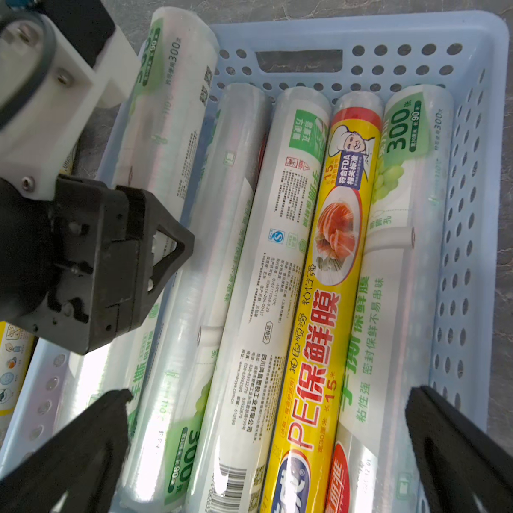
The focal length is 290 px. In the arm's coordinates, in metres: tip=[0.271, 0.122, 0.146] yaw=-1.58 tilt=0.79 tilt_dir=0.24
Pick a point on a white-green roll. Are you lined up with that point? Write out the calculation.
White-green roll: pixel (156, 474)
Going straight down, the gripper lands at: (302, 379)
Offset right in the picture ≈ -0.098 m
Offset up in the picture ≈ -0.057 m
Picture right, in the arm's axes = (cos(yaw), sin(yaw)) = (cos(-1.58), sin(-1.58)) = (-0.009, -1.000)
Picture up, in the arm's axes = (-sin(yaw), cos(yaw)) = (1.000, -0.009)
Move = offset right × picture right + offset up × picture up = -0.098 × (-0.009, -1.000) + (-0.057) × (1.000, -0.009) = (-0.056, 0.099) m
Goal = tip + move = (0.271, 0.122) + (-0.056, 0.099) = (0.215, 0.221) m
Distance to move = √((-0.056)² + 0.099²) = 0.114 m
Lined up (within 0.02 m)? 0.114 ≥ 0.02, so no
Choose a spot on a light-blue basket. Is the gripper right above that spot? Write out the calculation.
Light-blue basket: pixel (392, 52)
Going straight down, the gripper lands at: (302, 379)
Offset right in the picture ≈ 0.072 m
Offset up in the picture ≈ 0.202 m
Picture right, in the arm's axes = (cos(yaw), sin(yaw)) = (cos(-1.58), sin(-1.58)) = (-0.009, -1.000)
Picture up, in the arm's axes = (-sin(yaw), cos(yaw)) = (1.000, -0.009)
Move = offset right × picture right + offset up × picture up = 0.072 × (-0.009, -1.000) + 0.202 × (1.000, -0.009) = (0.201, -0.074) m
Goal = tip + move = (0.271, 0.122) + (0.201, -0.074) = (0.472, 0.048) m
Distance to move = √(0.201² + (-0.074)²) = 0.214 m
Lined up (within 0.02 m)? 0.214 ≥ 0.02, so no
